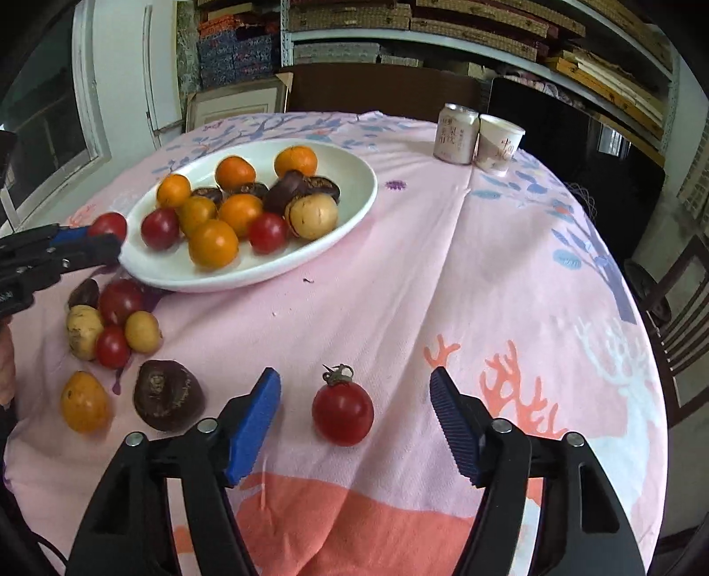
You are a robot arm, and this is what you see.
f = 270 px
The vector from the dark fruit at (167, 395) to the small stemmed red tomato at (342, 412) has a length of 93 mm.
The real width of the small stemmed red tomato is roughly 28 mm.
